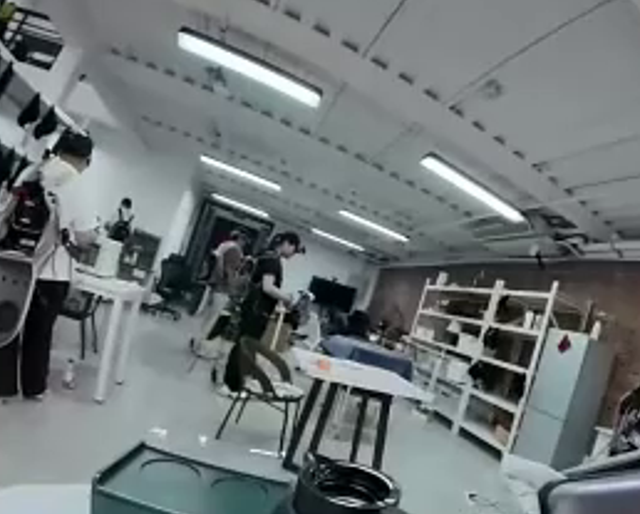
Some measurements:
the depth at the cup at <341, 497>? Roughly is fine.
12 inches
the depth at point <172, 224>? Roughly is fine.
214 inches
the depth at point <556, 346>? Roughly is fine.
114 inches
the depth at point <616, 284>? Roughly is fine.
116 inches
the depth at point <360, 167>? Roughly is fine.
176 inches
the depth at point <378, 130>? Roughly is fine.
143 inches
